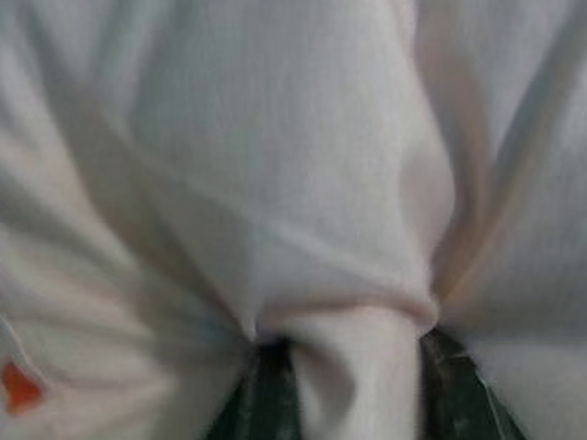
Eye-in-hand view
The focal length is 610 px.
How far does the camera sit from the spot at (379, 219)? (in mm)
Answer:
About 83 millimeters.
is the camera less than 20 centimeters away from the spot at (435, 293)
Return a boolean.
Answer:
True
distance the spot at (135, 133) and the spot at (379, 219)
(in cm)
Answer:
I'd say 4.1 centimeters.
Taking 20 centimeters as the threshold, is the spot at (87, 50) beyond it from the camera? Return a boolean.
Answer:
False
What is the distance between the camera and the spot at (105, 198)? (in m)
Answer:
Around 0.104 meters.
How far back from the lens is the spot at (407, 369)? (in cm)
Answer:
8.4 centimeters from the camera.
